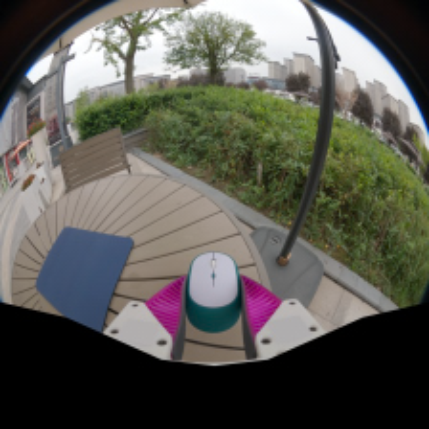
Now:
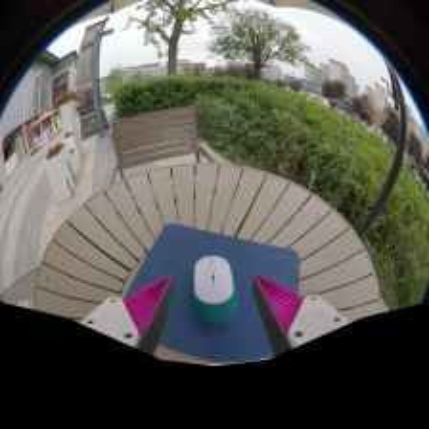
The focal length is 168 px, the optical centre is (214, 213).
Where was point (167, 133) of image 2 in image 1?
[101, 155]
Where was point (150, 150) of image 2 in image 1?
[89, 172]
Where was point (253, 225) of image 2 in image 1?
[112, 220]
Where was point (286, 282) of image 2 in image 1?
[113, 265]
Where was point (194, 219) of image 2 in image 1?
[79, 222]
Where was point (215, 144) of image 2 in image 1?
[167, 156]
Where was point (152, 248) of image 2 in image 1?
[54, 244]
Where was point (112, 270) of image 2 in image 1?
[38, 260]
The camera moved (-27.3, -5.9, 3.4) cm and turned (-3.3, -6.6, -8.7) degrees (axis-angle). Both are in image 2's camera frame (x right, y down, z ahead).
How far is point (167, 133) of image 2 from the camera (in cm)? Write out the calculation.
In image 1: (101, 155)
Lens distortion: too large to triangulate
Depth ~ 80.8 cm
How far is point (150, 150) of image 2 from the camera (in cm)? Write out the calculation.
In image 1: (89, 172)
Lens distortion: too large to triangulate
Depth ~ 81.1 cm
